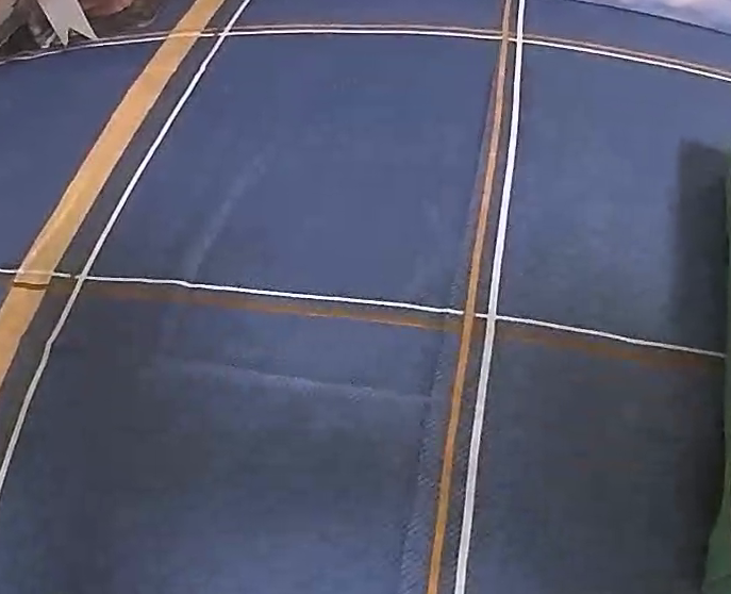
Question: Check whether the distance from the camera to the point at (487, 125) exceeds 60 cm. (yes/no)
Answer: no

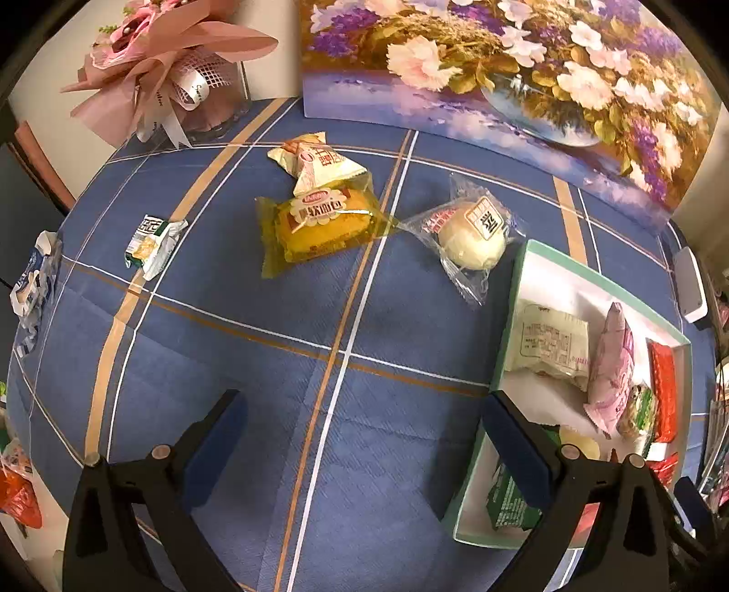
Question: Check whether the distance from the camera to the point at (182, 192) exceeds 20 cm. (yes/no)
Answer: yes

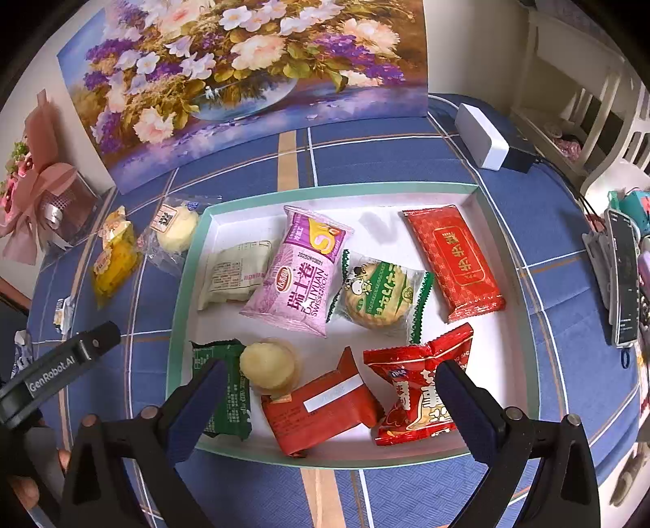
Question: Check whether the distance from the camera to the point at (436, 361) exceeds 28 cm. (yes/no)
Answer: no

